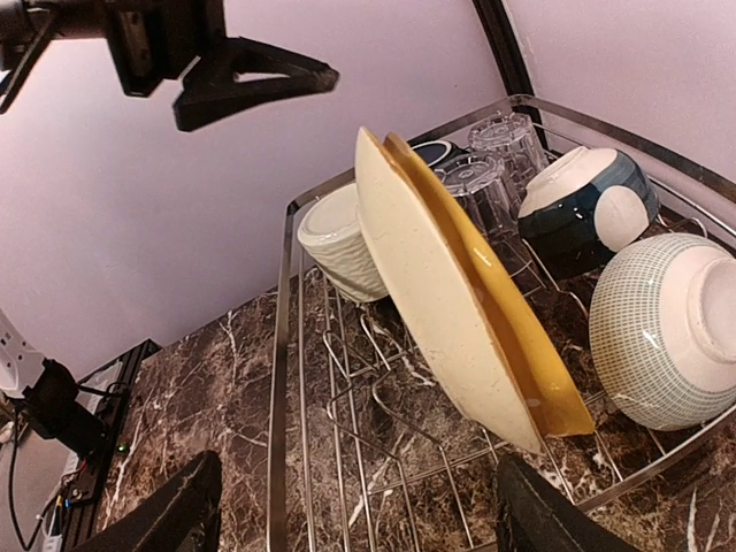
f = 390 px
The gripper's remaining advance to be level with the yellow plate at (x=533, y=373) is 3.9 centimetres.
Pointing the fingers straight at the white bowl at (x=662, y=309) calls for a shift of 13.9 centimetres right and 1.2 centimetres up.
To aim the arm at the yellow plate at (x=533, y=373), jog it 6.2 centimetres right and 0.1 centimetres up.
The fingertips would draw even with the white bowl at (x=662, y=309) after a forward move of 6.1 centimetres.
